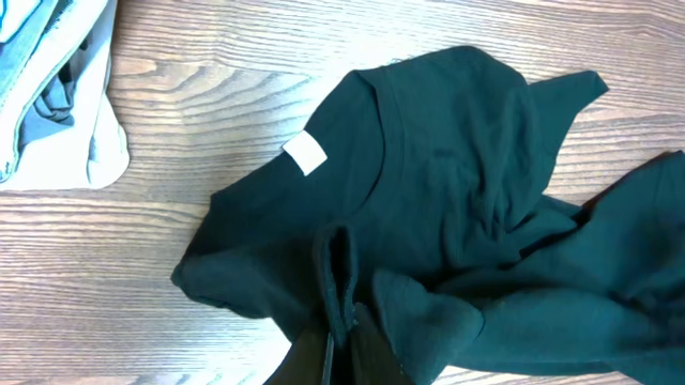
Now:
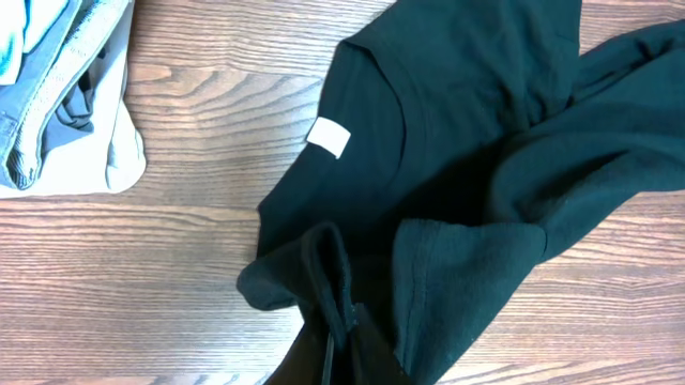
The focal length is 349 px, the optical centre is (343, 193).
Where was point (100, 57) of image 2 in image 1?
[81, 48]
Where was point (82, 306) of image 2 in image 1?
[61, 304]
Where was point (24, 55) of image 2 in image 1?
[1, 44]
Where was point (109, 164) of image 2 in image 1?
[91, 158]
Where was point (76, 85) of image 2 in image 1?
[56, 76]
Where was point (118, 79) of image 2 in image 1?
[100, 72]
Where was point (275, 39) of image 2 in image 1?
[263, 35]
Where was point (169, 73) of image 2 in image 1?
[154, 67]
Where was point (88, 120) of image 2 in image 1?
[68, 113]
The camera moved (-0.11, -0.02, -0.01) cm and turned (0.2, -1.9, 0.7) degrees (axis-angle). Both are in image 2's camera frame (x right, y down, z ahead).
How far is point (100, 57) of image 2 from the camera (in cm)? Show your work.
In image 1: (81, 48)
Lens distortion: small
Corrected for the turn = (81, 48) rotated by (-0.2, 1.9, -0.7) degrees = (97, 56)
Disparity in x = 97 - 100 = -3 px, too small to triangulate
Estimated depth ≈ 26.2 cm
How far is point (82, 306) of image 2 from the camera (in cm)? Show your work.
In image 1: (61, 304)
Lens distortion: small
Corrected for the turn = (61, 304) rotated by (-0.2, 1.9, -0.7) degrees = (81, 306)
Disparity in x = 81 - 82 = -1 px, too small to triangulate
Estimated depth ≈ 30.9 cm
